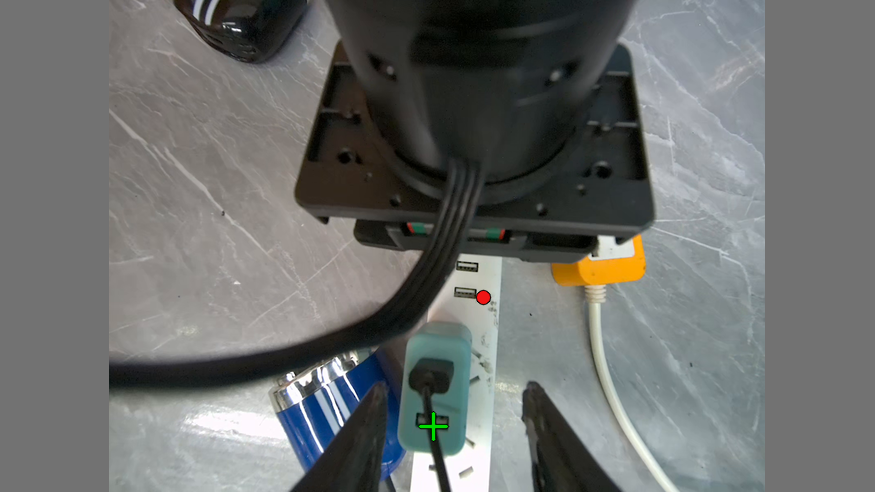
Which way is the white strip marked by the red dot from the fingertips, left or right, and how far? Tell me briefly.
Approximately 0.6 in to the right.
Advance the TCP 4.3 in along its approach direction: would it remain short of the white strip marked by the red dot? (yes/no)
no
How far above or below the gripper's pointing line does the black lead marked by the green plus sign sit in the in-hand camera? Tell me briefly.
It's 0.3 in down.
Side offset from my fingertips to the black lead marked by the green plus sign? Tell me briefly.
About 0.3 in to the left.
